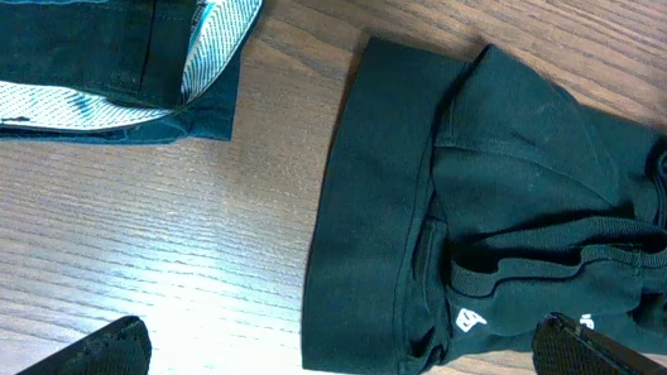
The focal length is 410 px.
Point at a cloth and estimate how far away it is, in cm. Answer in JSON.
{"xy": [518, 208], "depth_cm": 27.0}
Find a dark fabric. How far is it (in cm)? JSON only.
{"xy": [105, 49], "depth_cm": 16.7}
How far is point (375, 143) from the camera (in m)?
0.259
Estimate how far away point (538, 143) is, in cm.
27.1
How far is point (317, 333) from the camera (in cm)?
25.5
